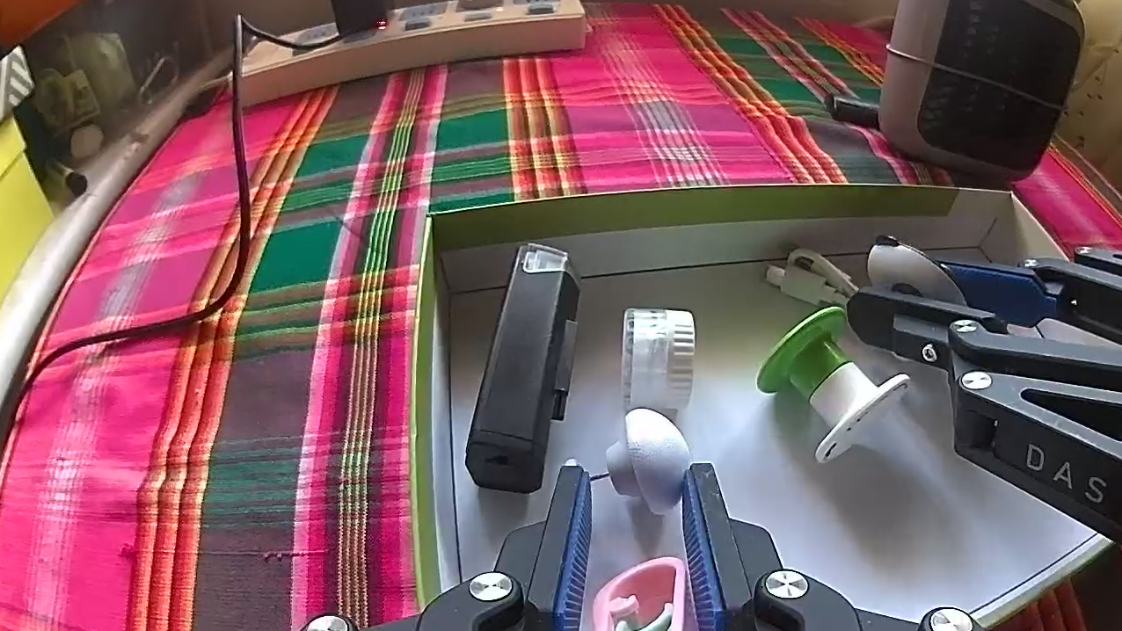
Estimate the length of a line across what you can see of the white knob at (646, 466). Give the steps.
Actual size ≈ 2.0 cm
Edge pixels: (632, 497), (670, 420)
Apparent size = sqrt((670 - 632)^2 + (497 - 420)^2) = 86 px
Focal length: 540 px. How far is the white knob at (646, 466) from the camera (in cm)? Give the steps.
Distance = focal length * actual size / apparent size = 540 * 2.0 / 86 = 12.6 cm
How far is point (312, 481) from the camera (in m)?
0.134
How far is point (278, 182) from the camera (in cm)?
22.1
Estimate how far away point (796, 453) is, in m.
0.151
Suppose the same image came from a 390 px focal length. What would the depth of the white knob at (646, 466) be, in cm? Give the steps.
Distance = focal length * actual size / apparent size = 390 * 2.0 / 86 = 9.1 cm
